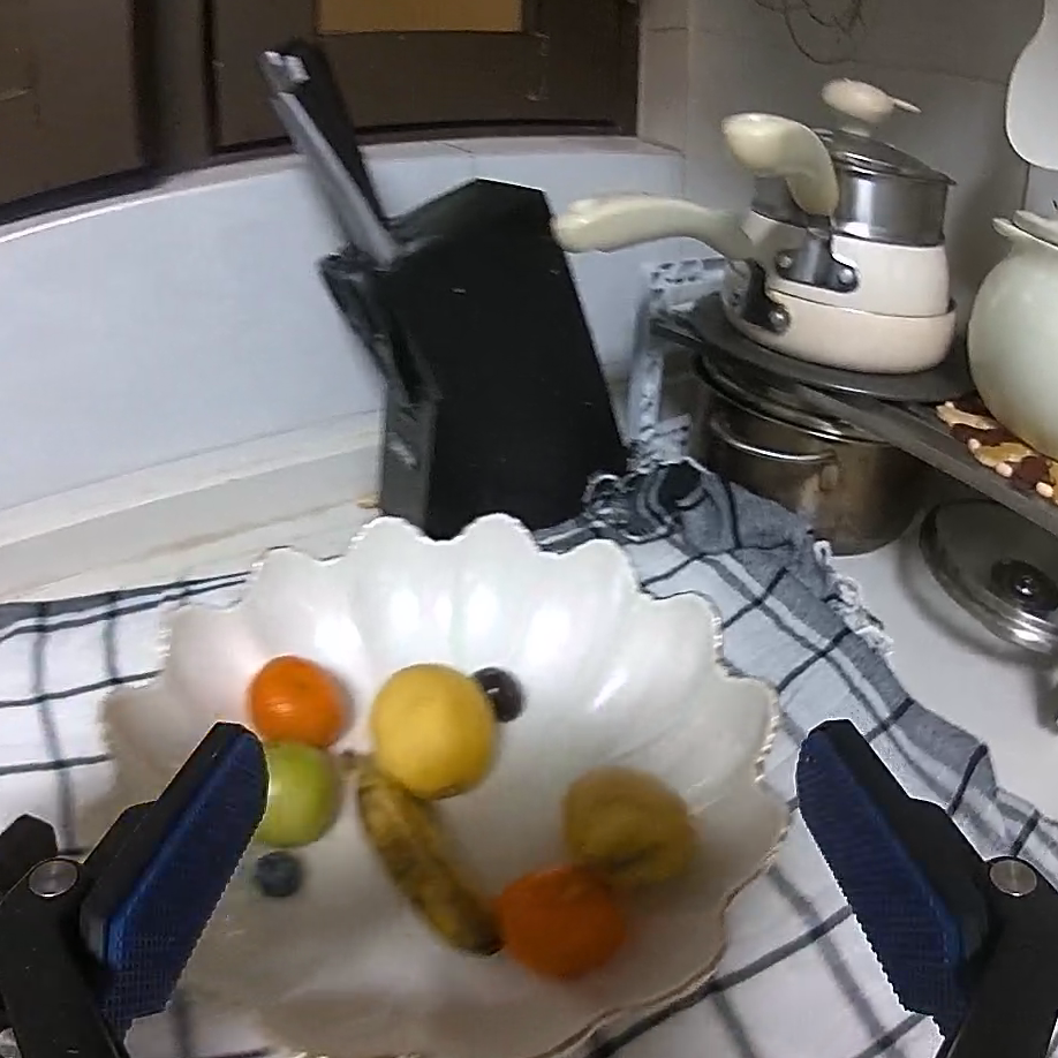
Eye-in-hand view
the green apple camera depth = 0.272 meters
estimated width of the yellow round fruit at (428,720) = 0.054 meters
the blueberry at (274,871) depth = 0.259 meters
